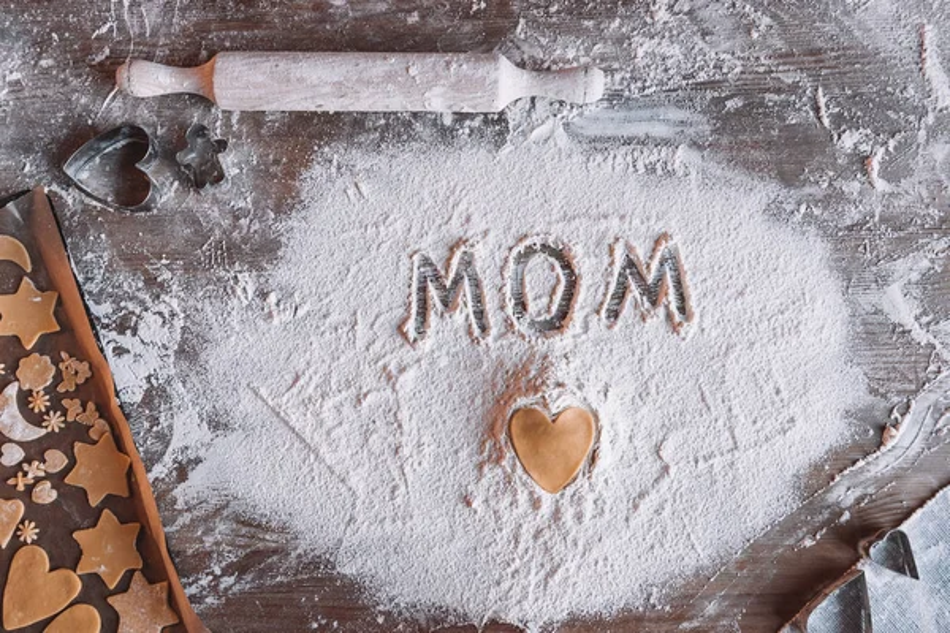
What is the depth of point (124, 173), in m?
0.829
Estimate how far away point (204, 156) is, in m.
0.820
